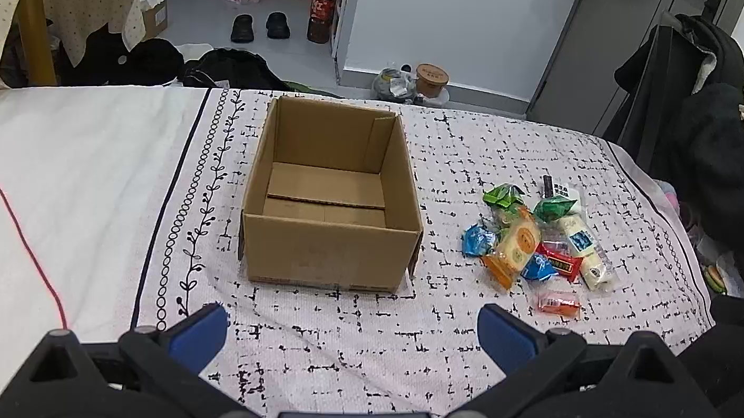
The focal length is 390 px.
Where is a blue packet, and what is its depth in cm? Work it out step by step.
Pixel: (479, 241)
Opposite edges: (462, 240), (498, 240)
Size in pixels = 498 - 462 = 36 px
Actual size: about 4.4 cm
Distance from the camera = focal length * actual size / size in pixels = 390 * 4.4 / 36 = 47.7 cm
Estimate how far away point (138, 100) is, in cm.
56.4
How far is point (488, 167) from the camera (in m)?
0.592
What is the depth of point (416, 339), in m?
0.367
